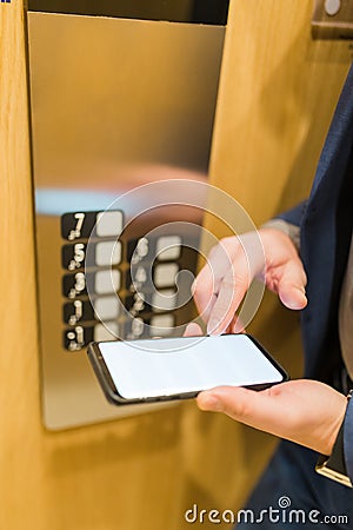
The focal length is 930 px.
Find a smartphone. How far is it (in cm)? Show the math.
Position in the image: (180, 366)
Endpoints: (95, 371), (277, 364)
Size in pixels = √((277 - 95)² + (371 - 364)²) = 182 px
Real size ≈ 15.2 cm
Depth = focal length × real size / size in pixels = 930 × 15.2 / 182 = 77.7 cm
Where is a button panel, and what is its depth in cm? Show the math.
Position in the image: (118, 280)
Endpoints: (61, 217), (168, 335)
Size in pixels = √((168 - 61)² + (335 - 217)²) = 159 px
Real size ≈ 14.5 cm
Depth = focal length × real size / size in pixels = 930 × 14.5 / 159 = 84.8 cm
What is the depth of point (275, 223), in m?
0.889
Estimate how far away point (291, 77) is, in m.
0.849
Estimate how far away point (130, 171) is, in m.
0.811
